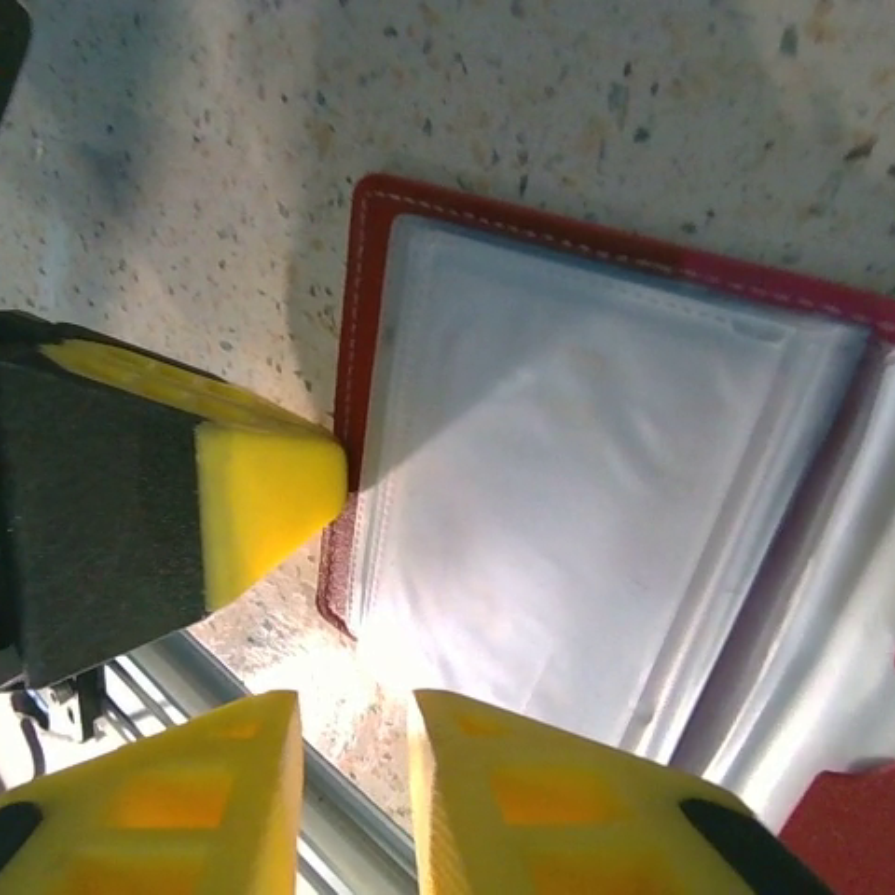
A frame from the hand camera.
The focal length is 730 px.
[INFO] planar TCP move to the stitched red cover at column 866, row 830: Right: 7 centimetres, then down: 2 centimetres
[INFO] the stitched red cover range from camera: 10 centimetres
